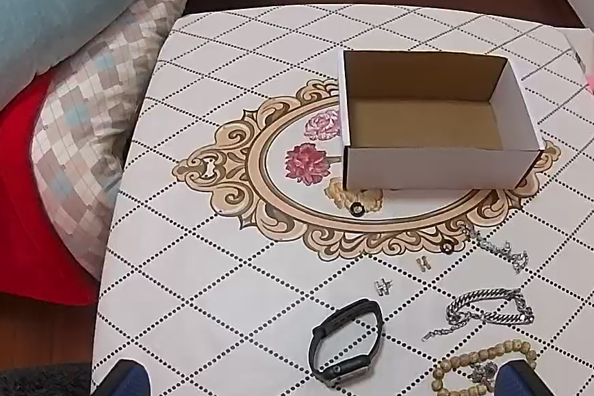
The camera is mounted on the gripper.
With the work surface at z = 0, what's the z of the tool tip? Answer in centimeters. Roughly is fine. 21 centimeters
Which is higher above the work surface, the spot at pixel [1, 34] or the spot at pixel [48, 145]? the spot at pixel [1, 34]
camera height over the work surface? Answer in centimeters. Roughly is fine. 34 centimeters
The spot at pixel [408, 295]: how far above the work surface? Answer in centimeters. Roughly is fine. 0 centimeters
